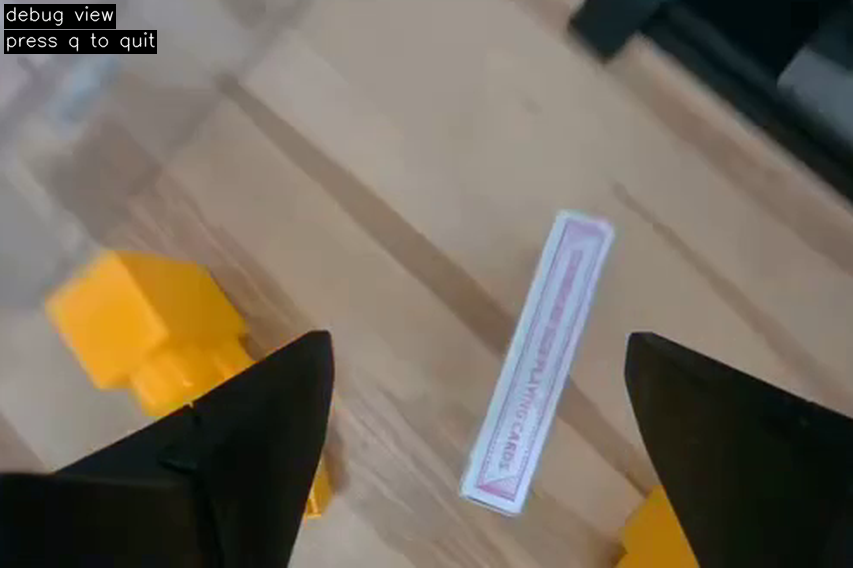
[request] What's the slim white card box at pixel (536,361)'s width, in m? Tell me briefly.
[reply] Something like 0.026 m.
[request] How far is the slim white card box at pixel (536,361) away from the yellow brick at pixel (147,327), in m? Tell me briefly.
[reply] approx 0.145 m
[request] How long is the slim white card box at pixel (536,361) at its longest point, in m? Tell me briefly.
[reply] That's around 0.127 m.
